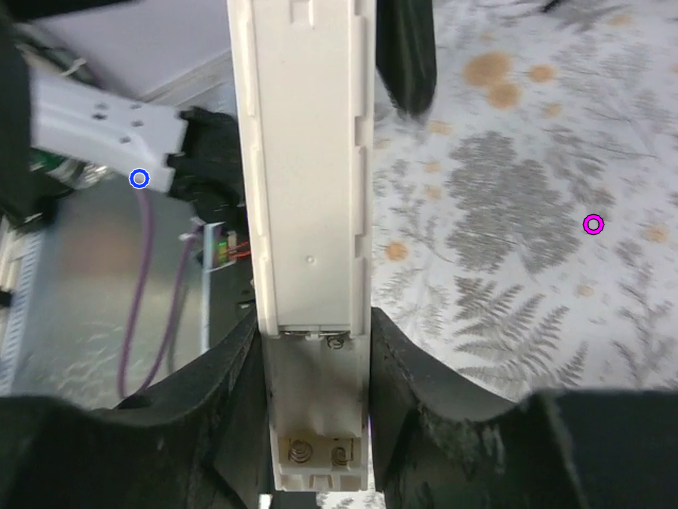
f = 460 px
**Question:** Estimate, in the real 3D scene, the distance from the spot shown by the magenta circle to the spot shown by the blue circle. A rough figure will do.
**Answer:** approx. 15 in

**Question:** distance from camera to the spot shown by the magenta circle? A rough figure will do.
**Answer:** approx. 15 in

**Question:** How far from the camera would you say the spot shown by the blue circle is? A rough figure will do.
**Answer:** approx. 16 in

